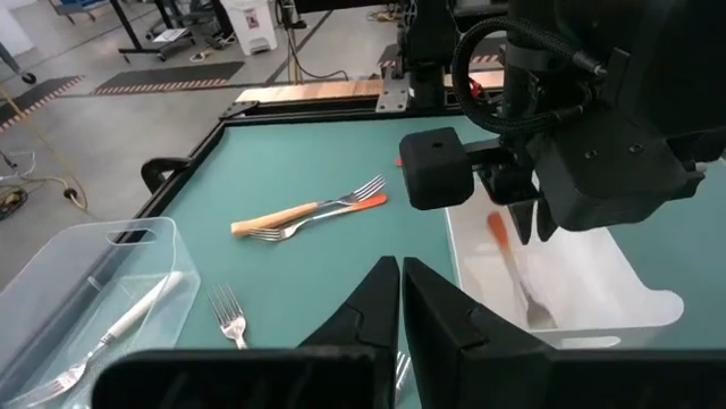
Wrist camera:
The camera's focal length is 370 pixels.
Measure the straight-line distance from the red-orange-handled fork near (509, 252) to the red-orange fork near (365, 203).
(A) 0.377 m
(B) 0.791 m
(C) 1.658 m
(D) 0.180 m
D
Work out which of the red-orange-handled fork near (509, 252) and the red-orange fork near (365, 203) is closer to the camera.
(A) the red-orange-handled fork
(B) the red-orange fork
A
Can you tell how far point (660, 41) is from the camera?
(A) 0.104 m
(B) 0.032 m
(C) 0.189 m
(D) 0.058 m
A
